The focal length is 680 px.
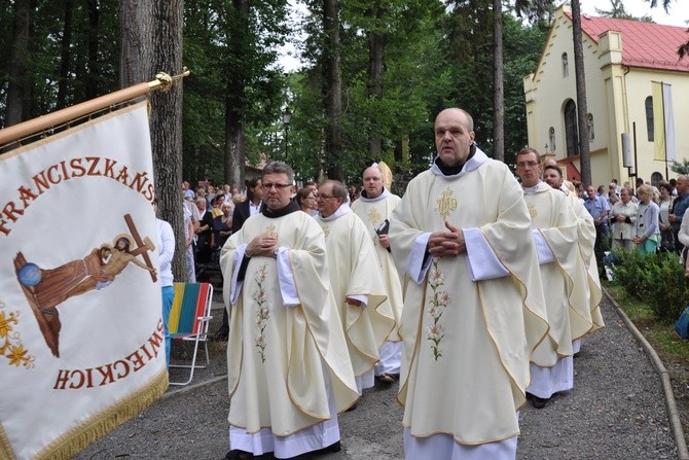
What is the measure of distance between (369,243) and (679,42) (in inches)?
1571

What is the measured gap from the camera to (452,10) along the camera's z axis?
21578 mm

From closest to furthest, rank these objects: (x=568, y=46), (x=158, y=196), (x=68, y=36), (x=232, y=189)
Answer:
(x=158, y=196) → (x=232, y=189) → (x=68, y=36) → (x=568, y=46)

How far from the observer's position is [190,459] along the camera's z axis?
16.7ft

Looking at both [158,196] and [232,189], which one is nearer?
[158,196]

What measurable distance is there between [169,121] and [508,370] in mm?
5046

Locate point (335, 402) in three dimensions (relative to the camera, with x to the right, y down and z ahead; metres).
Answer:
(-0.07, 1.32, 5.17)

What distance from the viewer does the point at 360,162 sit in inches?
698

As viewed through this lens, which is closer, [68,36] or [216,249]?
[216,249]

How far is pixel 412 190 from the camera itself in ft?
14.6

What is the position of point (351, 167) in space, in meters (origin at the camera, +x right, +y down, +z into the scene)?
(0.17, -1.62, 17.50)

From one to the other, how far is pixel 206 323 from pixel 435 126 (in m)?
4.32

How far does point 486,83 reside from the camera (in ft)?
110

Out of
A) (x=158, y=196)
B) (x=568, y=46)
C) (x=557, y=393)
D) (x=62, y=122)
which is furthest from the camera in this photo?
(x=568, y=46)

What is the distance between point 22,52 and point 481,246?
16.0 metres

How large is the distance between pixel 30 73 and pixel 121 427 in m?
14.2

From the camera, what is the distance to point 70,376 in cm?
277

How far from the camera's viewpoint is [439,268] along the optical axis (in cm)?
411

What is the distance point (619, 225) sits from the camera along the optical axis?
14.1m

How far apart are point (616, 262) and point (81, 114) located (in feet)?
37.5

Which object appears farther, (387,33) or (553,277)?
(387,33)

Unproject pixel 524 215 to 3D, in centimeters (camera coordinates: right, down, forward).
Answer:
(108, -9, 407)

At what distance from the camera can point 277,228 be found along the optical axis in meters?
5.20
